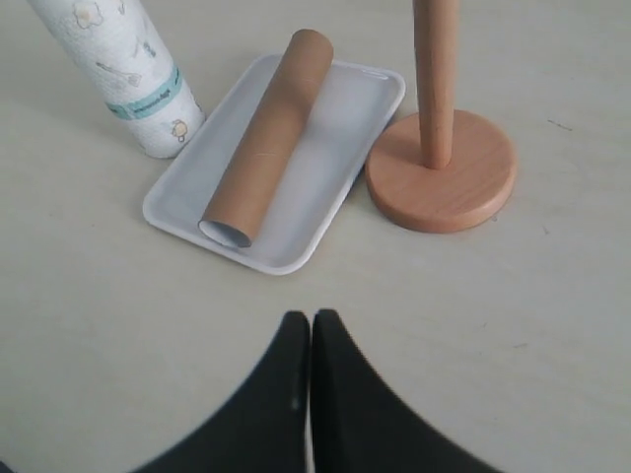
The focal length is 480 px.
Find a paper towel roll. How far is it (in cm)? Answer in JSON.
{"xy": [110, 38], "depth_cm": 42.7}
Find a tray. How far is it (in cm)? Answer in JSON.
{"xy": [360, 98], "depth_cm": 52.6}
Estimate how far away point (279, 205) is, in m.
0.47
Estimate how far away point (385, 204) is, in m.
0.43
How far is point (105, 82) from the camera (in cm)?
46.0
